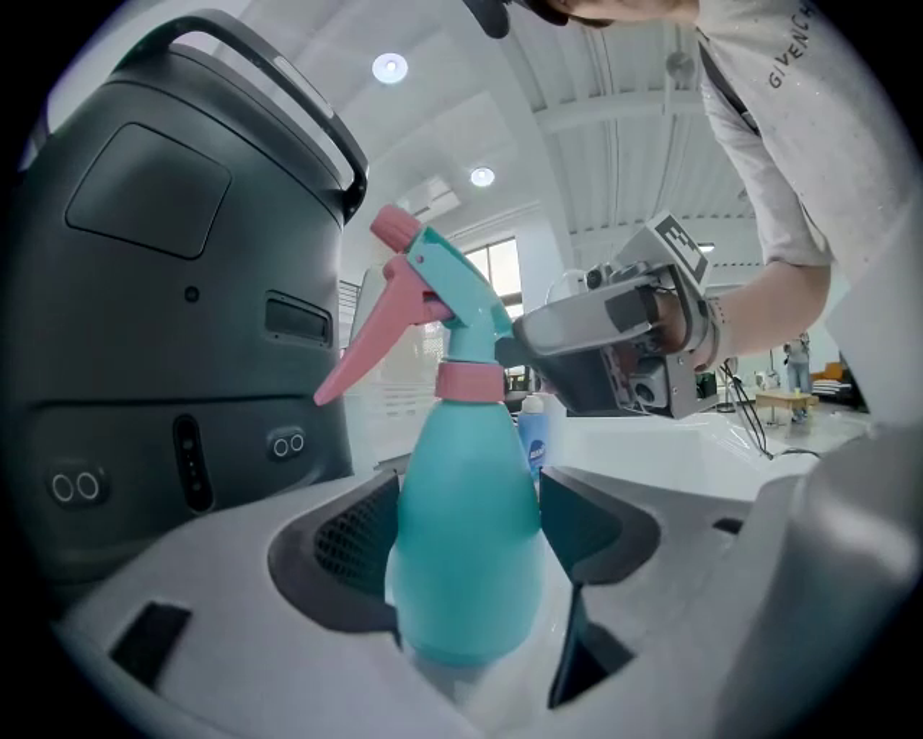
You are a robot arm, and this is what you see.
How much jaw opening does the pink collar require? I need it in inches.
0.6
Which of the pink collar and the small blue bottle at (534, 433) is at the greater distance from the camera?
small blue bottle
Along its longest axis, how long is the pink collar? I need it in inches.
1.0
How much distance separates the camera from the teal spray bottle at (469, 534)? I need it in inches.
2.5
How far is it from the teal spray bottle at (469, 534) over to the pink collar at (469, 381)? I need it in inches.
2.2
